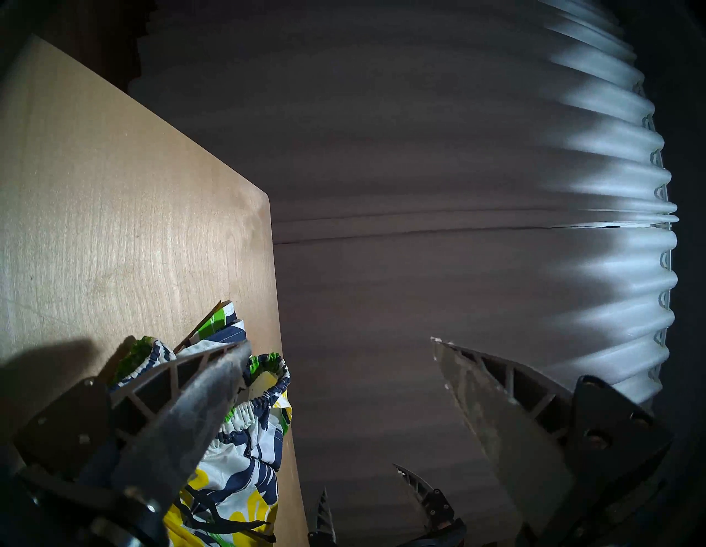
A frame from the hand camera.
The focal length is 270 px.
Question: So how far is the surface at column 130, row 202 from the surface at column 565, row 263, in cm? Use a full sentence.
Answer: Going straight from the surface at column 130, row 202 to the surface at column 565, row 263 covers 141.0 cm.

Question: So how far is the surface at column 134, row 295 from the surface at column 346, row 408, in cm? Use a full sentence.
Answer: Going straight from the surface at column 134, row 295 to the surface at column 346, row 408 covers 105.5 cm.

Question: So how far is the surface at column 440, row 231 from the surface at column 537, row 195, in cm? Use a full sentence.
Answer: Going straight from the surface at column 440, row 231 to the surface at column 537, row 195 covers 45.4 cm.

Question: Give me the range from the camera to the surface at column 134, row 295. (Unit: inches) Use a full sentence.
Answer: The surface at column 134, row 295 is at a depth of 6.5 in.

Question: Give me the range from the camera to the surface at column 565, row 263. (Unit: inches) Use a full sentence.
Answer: The z-distance from the camera to the surface at column 565, row 263 is 41.6 in.

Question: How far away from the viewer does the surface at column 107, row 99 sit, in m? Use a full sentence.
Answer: The surface at column 107, row 99 has a depth from the camera of 0.133 m.

